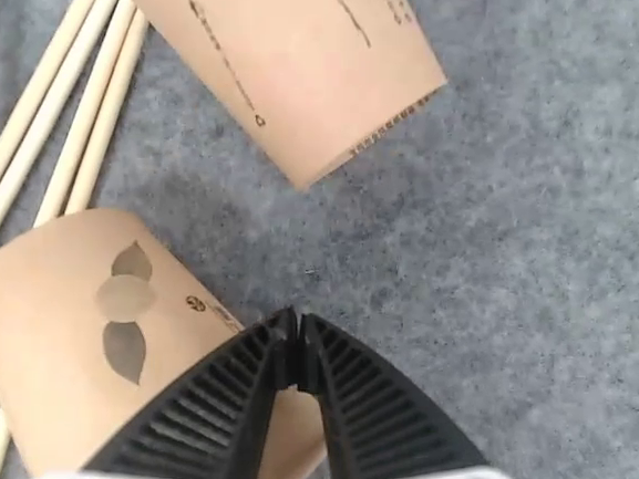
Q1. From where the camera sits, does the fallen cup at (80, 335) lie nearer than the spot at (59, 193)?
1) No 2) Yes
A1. 2)

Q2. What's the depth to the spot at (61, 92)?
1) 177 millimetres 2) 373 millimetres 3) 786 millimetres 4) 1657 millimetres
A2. 1)

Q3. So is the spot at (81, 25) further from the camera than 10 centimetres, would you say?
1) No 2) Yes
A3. 2)

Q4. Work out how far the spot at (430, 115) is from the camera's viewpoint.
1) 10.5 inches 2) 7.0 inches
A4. 2)

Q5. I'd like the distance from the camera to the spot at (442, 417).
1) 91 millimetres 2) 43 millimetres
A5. 1)

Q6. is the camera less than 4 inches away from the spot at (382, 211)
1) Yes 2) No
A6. 2)

